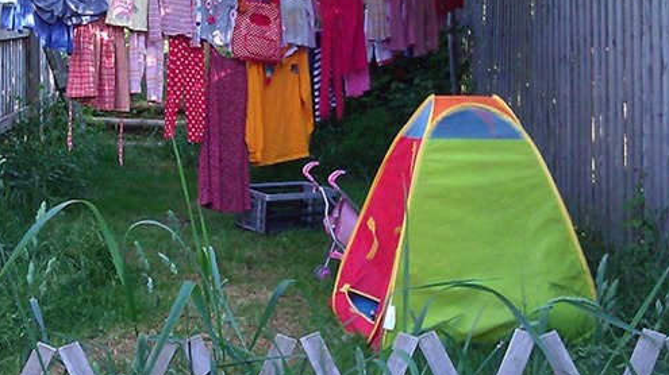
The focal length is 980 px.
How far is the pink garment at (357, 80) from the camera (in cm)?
695.3
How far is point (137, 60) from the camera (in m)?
6.051
